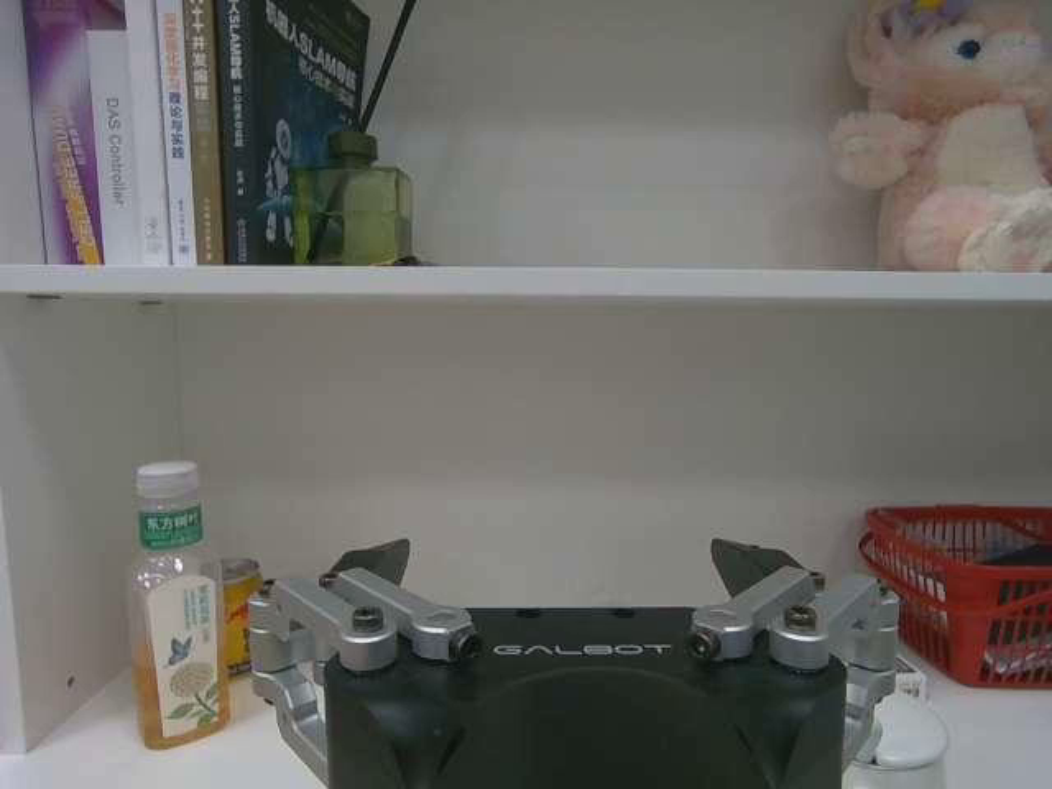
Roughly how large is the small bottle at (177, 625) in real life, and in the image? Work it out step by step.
Physical size: about 20.8 cm
Edge pixels: (168, 462), (184, 743)
Size in pixels = sqrt((184 - 168)^2 + (743 - 462)^2) = 281 px
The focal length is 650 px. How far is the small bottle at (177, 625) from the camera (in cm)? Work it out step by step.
Distance from the camera = focal length * physical size / size in pixels = 650 * 20.8 / 281 = 48.1 cm
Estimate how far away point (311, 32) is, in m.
0.535
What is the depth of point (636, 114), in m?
0.642
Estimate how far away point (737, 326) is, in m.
0.670
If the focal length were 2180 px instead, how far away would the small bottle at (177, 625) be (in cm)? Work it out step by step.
Distance from the camera = focal length * physical size / size in pixels = 2180 * 20.8 / 281 = 161.4 cm
